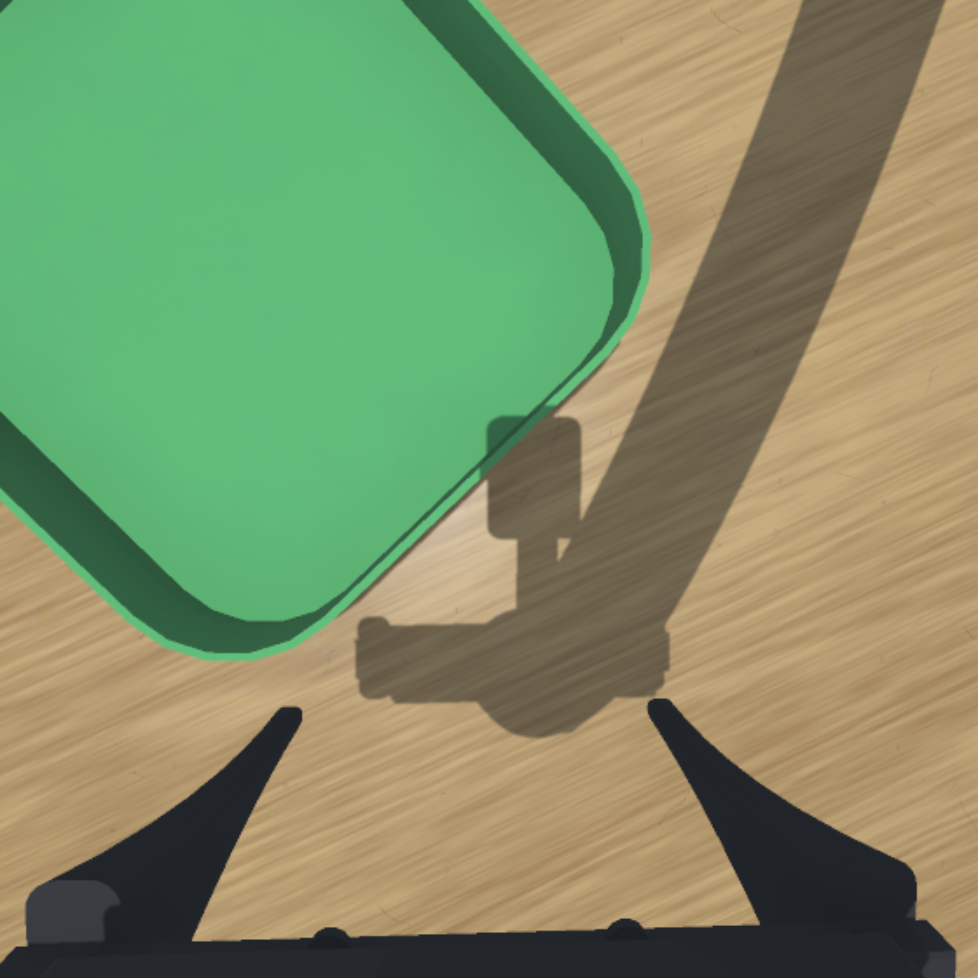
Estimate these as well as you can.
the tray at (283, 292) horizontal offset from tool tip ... Left by 6.9 cm.
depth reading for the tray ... 23.4 cm.
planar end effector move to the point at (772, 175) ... Right by 11.2 cm, then up by 16.8 cm.
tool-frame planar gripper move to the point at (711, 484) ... Right by 9.2 cm, then up by 5.2 cm.
